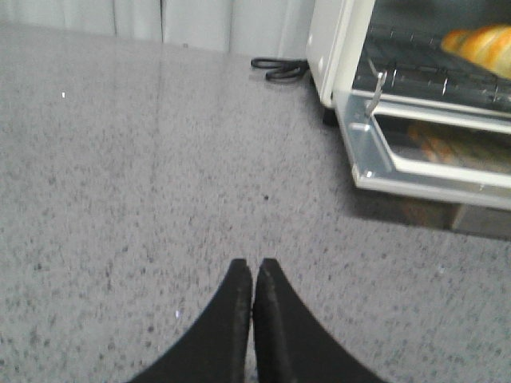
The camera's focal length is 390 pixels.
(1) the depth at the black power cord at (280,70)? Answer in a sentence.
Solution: The depth is 0.54 meters.
